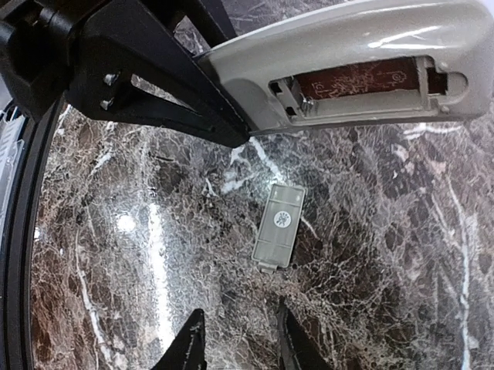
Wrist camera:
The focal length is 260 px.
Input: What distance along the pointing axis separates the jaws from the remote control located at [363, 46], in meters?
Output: 0.013 meters.
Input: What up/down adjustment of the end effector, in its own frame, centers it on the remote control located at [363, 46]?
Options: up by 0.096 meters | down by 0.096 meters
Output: up by 0.096 meters
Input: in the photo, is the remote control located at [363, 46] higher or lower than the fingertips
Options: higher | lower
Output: higher
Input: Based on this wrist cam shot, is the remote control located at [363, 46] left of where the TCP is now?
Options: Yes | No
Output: No
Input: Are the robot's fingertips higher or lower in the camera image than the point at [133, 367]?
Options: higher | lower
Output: higher
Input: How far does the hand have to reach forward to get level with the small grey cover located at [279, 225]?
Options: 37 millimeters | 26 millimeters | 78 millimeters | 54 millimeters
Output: 78 millimeters
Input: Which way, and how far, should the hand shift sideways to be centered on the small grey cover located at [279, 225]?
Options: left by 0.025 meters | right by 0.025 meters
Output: right by 0.025 meters
